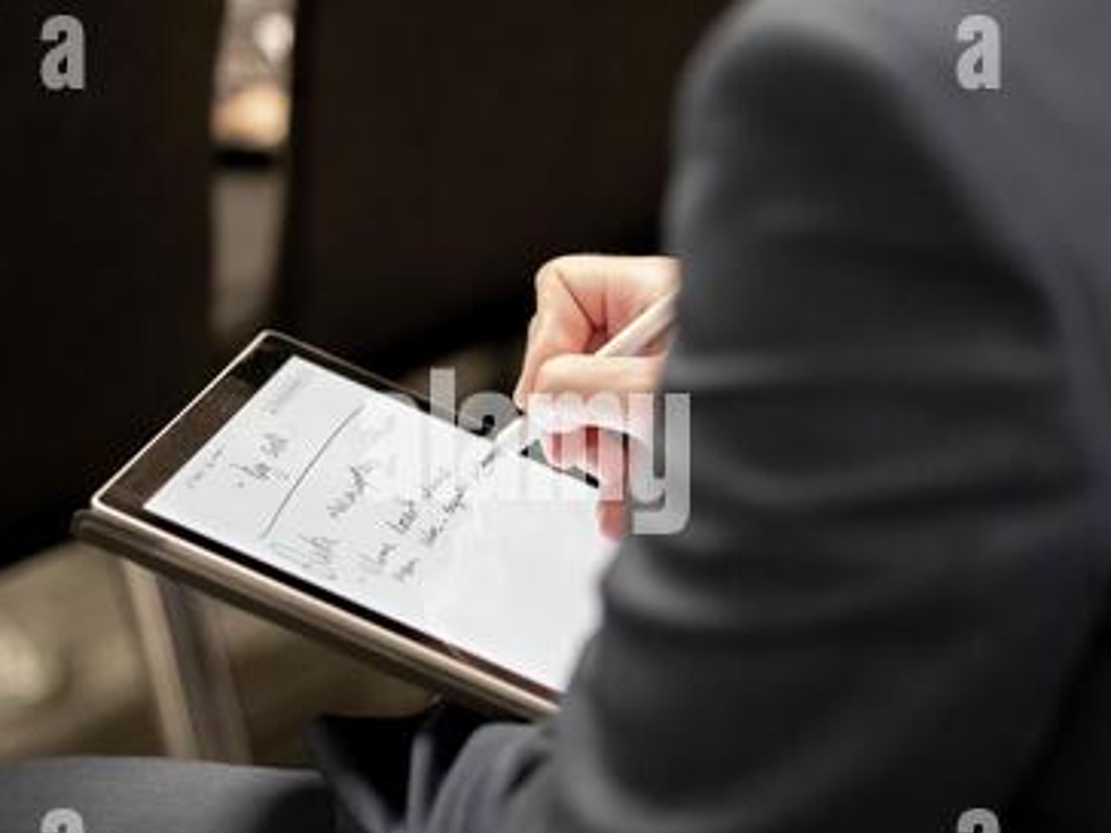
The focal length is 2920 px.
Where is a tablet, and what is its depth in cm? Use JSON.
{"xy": [367, 523], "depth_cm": 118.4}
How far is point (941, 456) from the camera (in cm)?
88.1
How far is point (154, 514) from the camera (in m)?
1.139
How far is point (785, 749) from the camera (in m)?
0.912
